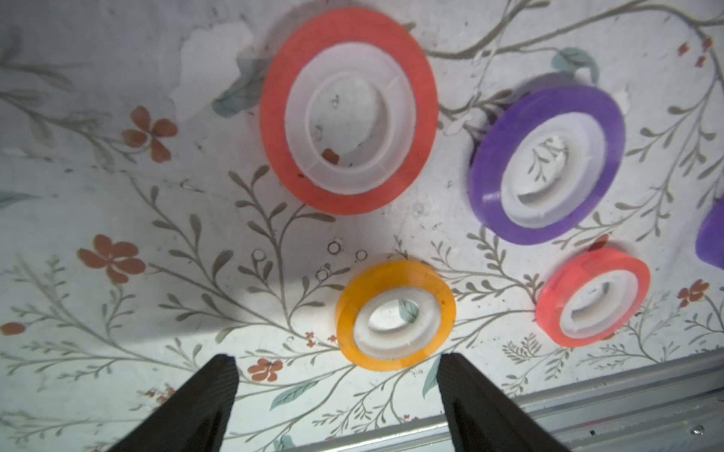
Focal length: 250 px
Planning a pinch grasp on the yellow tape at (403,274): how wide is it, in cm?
6 centimeters
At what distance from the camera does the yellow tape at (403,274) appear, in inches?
4 inches
